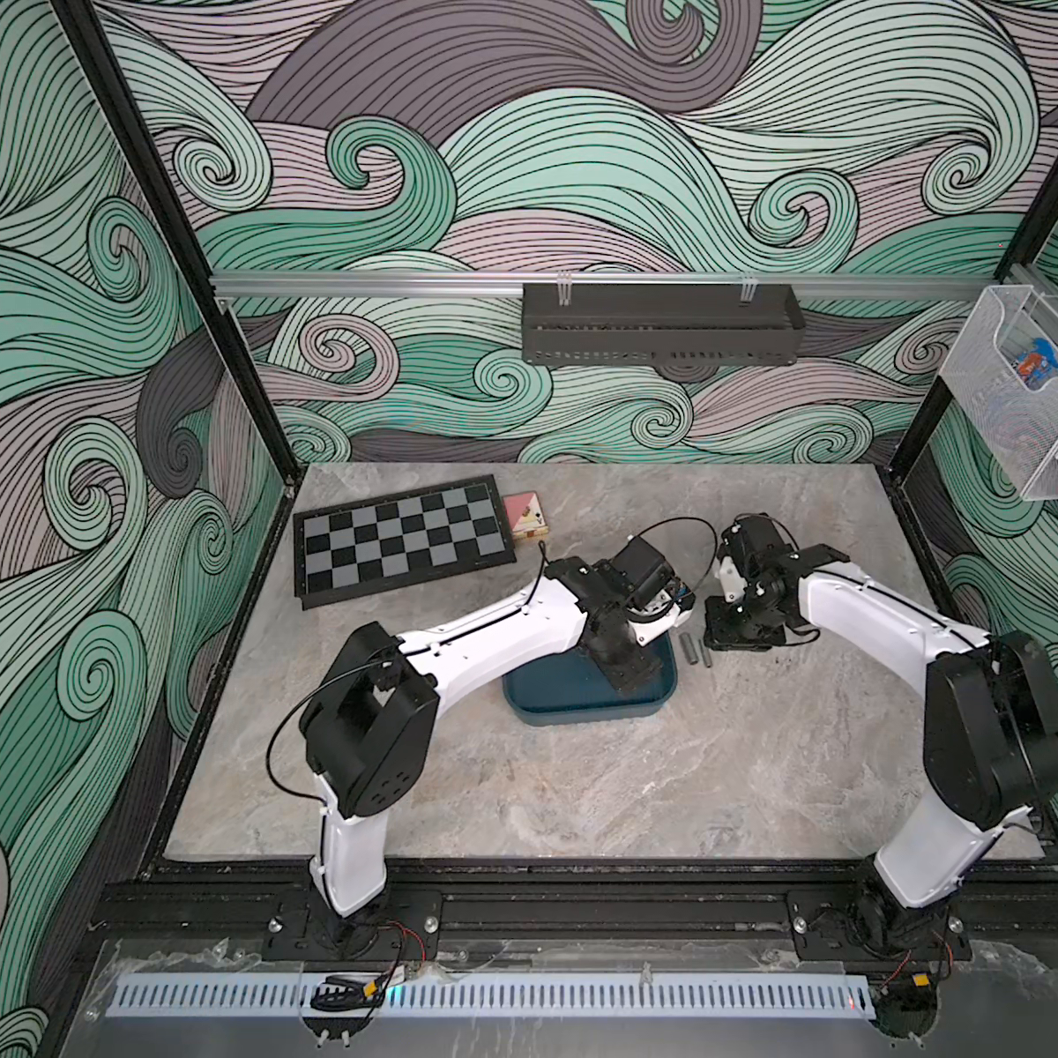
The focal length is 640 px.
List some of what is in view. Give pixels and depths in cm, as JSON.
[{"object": "white slotted cable duct", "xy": [658, 993], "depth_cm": 70.8}]
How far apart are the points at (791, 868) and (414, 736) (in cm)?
59.9
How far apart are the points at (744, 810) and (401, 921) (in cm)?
44.2
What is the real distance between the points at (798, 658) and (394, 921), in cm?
65.4
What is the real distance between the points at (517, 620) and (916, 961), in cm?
62.0
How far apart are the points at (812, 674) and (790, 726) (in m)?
0.096
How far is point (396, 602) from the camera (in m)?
1.048
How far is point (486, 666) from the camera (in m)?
0.534
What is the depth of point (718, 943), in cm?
73.7
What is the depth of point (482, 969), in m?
0.721
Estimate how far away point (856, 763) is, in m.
0.878
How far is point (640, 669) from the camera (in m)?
0.762
